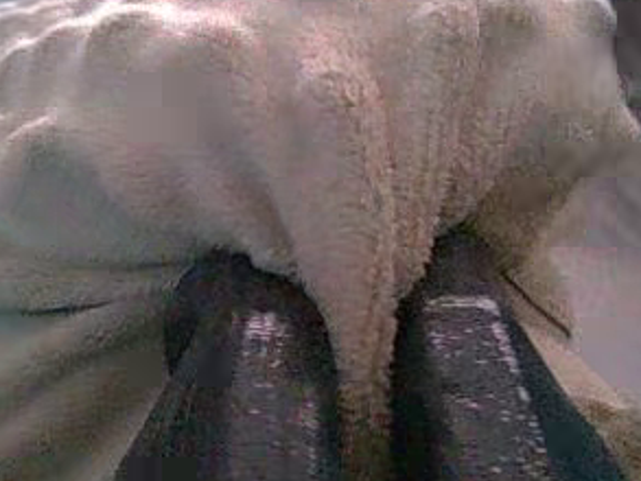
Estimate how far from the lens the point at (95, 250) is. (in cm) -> 10.1 centimeters
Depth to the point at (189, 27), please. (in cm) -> 9.2 centimeters
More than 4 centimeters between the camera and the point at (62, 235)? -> yep
